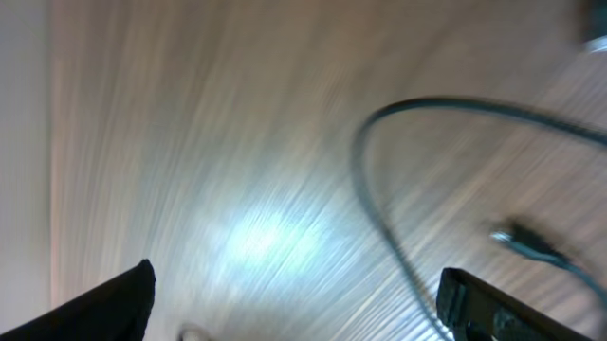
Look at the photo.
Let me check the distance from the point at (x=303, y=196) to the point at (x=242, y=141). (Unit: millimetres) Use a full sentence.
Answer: Taking depth into account, the point at (x=303, y=196) and the point at (x=242, y=141) are 85 millimeters apart.
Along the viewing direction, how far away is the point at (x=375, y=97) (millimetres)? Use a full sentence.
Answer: The depth of the point at (x=375, y=97) is 246 millimeters.
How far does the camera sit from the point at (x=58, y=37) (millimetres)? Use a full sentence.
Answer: From the look of it, the point at (x=58, y=37) is 388 millimeters from the camera.
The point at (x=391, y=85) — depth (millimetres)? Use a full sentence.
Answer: The distance from the camera to the point at (x=391, y=85) comes out to 238 millimeters.
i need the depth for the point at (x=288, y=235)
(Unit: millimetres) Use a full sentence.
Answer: The image puts the point at (x=288, y=235) at a depth of 329 millimeters.
